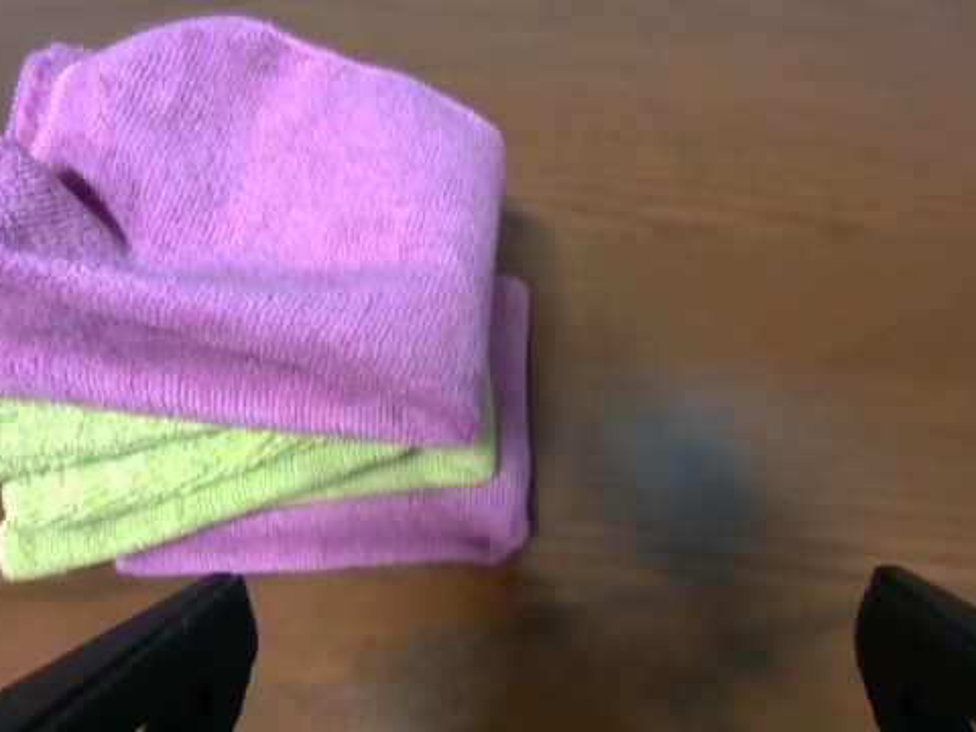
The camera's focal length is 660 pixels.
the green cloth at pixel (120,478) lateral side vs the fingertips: left
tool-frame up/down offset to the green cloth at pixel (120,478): down by 4.4 centimetres
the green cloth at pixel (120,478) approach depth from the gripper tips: 9.0 centimetres
